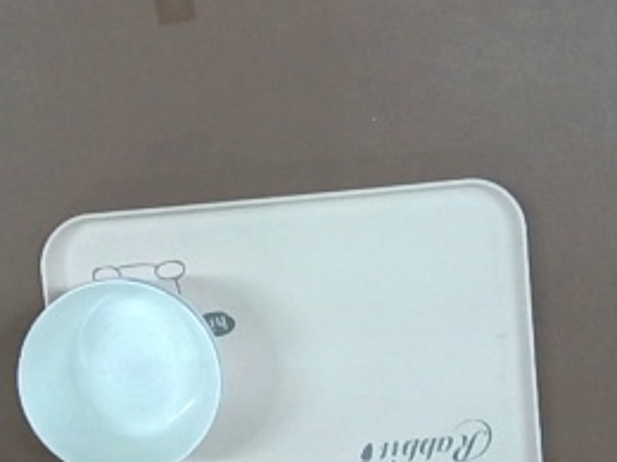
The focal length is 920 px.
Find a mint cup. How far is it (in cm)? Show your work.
Location: (119, 375)
Opposite edges: (17, 379), (219, 379)
Size in pixels = 219 - 17 = 202 px
True size: about 11.9 cm
Depth = focal length * true size / size in pixels = 920 * 11.9 / 202 = 54.2 cm
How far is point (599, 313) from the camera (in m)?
0.59
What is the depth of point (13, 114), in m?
0.58
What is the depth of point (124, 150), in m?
0.58
